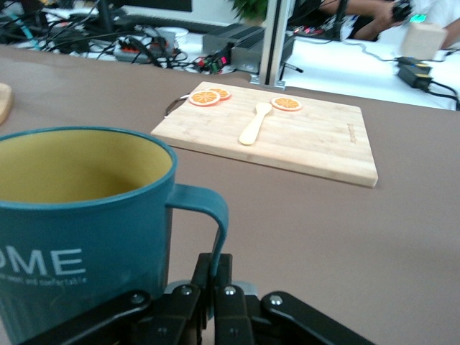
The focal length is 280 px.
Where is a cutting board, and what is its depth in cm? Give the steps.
Pixel: (320, 139)
Edge pixels: (175, 109), (370, 148)
Span in pixels = sqrt((370 - 175)^2 + (148 - 109)^2) = 199 px
True span ≈ 32.5 cm
Distance = focal length * true span / span in pixels = 280 * 32.5 / 199 = 45.7 cm
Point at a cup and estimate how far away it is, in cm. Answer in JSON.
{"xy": [90, 194], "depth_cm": 14.7}
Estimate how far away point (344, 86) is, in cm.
70.7
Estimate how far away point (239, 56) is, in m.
0.723
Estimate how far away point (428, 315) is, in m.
0.243
